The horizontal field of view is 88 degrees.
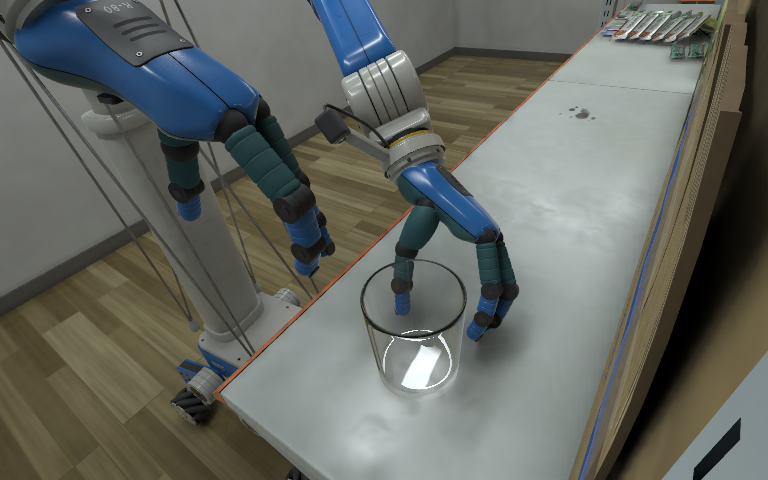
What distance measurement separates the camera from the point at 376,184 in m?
2.422

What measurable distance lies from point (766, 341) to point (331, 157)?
2799 millimetres

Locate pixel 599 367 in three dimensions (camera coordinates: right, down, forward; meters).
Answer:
(0.183, 0.108, 0.338)

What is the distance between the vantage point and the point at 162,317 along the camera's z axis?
1.714 metres

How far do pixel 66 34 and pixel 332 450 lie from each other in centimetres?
30.3

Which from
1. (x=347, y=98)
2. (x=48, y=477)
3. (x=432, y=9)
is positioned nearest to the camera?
(x=347, y=98)

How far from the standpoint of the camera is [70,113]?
1809mm

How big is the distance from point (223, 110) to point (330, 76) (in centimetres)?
311.9

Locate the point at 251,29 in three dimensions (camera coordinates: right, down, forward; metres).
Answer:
(-0.800, -1.272, 2.407)

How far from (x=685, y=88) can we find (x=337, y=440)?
3.008ft

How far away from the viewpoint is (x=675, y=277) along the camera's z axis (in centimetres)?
9.2

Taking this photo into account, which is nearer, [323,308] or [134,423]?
[323,308]

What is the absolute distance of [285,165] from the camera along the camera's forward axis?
0.205m

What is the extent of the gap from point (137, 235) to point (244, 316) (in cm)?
144.5

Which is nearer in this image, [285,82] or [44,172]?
[44,172]

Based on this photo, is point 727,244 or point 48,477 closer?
point 727,244

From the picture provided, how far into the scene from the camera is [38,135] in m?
1.740

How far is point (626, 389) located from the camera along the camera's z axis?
0.503ft

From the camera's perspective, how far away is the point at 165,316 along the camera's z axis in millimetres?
1717

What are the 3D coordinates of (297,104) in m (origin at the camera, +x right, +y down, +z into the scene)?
(-0.623, -0.977, 2.872)

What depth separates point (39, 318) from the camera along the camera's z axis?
5.846ft

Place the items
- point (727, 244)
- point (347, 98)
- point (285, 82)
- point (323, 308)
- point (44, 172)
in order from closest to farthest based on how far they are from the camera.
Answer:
point (727, 244)
point (347, 98)
point (323, 308)
point (44, 172)
point (285, 82)

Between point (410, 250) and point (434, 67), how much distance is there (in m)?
4.275
